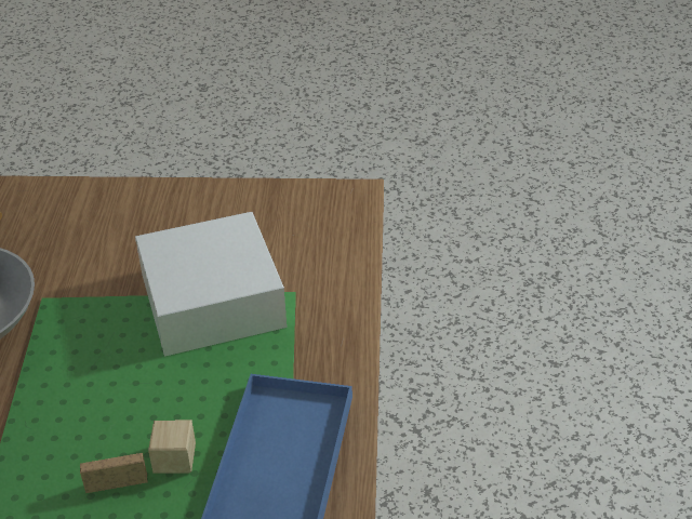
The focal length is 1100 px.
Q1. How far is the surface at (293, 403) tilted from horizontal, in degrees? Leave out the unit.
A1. 0

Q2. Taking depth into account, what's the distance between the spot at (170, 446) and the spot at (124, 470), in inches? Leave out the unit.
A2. 1.7

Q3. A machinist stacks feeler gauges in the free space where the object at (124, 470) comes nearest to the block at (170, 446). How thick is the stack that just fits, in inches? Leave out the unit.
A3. 0.2

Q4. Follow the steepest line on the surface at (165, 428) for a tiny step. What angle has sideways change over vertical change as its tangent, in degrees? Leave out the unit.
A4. 90

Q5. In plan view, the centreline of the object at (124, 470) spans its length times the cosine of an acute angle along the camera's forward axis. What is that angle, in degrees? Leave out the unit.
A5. 79

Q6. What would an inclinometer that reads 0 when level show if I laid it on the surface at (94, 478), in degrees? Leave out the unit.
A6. 90

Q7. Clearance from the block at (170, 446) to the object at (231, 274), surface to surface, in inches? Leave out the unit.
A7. 4.2

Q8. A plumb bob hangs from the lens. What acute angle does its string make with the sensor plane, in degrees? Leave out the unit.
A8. 41

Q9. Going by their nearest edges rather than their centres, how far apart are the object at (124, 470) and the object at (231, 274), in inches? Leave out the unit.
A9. 5.5

